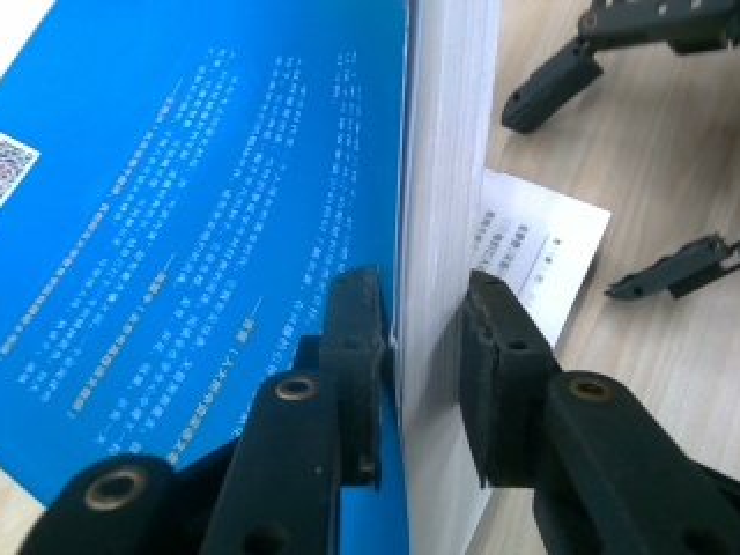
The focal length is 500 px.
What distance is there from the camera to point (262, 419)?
0.064m

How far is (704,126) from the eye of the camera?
0.750 feet

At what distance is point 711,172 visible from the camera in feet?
0.726

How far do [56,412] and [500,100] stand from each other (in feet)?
0.761

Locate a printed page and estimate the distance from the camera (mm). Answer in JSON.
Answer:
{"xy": [533, 248], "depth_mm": 177}

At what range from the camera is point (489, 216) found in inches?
7.22

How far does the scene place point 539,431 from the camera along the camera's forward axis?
0.074 meters

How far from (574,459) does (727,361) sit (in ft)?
0.583

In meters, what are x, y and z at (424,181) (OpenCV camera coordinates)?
(0.009, -0.016, 0.086)

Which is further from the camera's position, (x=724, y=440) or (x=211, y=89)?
(x=211, y=89)

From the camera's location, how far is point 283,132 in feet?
0.689

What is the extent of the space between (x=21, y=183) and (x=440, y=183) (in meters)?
0.217

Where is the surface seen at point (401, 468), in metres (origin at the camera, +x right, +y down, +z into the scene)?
(0.006, 0.037, 0.098)

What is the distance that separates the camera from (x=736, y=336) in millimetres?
199

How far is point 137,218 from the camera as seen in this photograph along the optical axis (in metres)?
0.215

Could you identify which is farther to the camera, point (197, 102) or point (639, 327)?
point (197, 102)

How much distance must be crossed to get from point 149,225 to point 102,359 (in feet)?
0.191

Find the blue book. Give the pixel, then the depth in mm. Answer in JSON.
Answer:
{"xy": [165, 197], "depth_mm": 216}

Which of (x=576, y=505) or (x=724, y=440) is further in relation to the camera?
(x=724, y=440)
